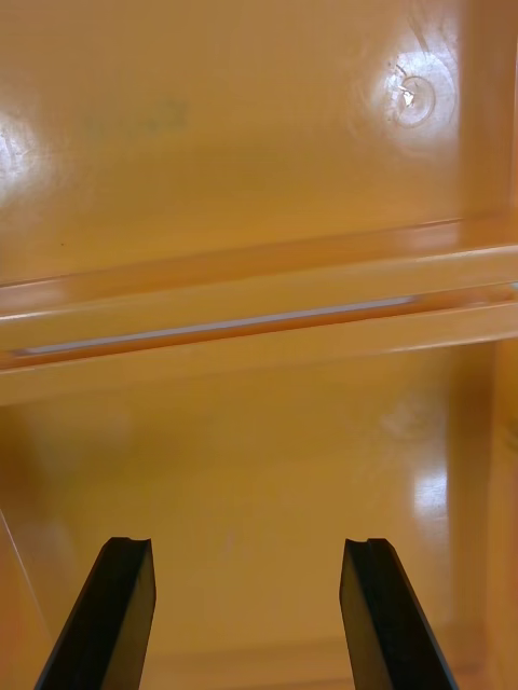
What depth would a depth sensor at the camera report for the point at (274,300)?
~159 mm
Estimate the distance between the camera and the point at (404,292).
~158 mm
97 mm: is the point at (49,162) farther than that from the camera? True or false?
true
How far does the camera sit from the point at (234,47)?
~188 mm
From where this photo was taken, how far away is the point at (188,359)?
~164 mm
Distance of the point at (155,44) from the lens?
~187 mm
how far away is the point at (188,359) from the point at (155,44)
~142 mm
